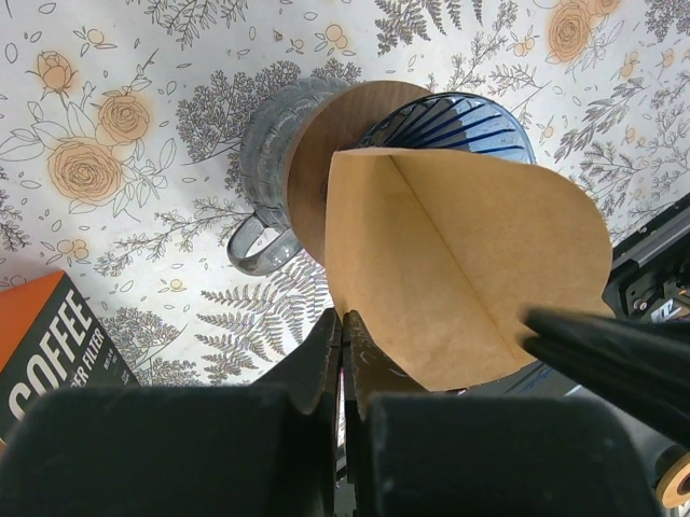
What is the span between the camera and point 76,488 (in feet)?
0.095

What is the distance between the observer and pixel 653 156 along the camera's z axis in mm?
416

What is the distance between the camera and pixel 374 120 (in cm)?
19.1

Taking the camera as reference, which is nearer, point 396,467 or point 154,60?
point 396,467

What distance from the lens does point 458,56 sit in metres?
0.306

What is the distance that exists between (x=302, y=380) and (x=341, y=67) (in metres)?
0.253

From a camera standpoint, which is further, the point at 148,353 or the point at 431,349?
the point at 148,353

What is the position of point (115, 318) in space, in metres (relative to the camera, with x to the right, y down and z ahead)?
(-0.164, 0.040, 0.297)

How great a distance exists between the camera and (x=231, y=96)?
266 mm

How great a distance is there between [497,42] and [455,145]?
0.650 ft

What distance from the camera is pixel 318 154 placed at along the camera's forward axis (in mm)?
190

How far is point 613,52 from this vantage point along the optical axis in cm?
35.1

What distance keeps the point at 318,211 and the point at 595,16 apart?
30.3 centimetres

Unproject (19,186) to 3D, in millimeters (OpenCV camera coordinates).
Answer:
(-194, -45, 247)

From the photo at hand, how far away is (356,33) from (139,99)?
0.144 metres

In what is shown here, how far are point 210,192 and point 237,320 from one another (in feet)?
0.342

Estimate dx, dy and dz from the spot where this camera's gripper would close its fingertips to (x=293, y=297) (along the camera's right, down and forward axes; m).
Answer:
(-0.041, 0.009, 0.191)

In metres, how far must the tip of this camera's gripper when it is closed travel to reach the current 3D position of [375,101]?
0.101

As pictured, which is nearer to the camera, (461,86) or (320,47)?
(320,47)

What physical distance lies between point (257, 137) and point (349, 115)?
96 millimetres

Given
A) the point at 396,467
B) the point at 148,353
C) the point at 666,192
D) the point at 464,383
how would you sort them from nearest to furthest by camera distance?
the point at 396,467 → the point at 464,383 → the point at 148,353 → the point at 666,192

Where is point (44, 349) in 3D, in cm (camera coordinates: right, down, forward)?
(-15.9, 4.6, 21.9)

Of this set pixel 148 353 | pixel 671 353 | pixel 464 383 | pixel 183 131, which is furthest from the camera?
pixel 148 353

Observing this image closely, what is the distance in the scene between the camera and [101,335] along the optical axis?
0.949 ft

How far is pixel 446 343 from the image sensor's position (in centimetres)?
17.0

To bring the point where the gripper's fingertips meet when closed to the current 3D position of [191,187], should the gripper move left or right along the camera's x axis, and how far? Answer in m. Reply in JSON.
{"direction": "left", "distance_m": 0.102}

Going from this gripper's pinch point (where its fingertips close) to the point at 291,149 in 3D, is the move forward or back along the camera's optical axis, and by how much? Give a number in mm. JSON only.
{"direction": "forward", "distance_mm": 42}
